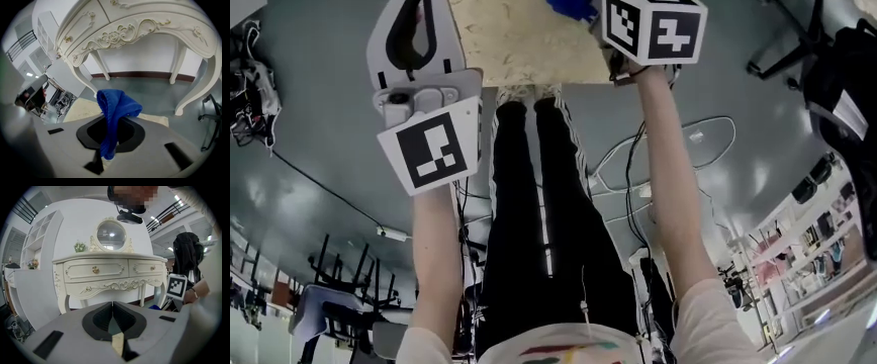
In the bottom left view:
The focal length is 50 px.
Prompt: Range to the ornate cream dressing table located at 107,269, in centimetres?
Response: About 29.0 cm.

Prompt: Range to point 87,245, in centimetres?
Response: About 62.0 cm.

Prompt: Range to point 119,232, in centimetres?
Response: About 71.6 cm.

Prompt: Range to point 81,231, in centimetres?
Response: About 59.0 cm.

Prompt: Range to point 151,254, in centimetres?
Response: About 88.0 cm.

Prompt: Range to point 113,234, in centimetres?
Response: About 70.6 cm.

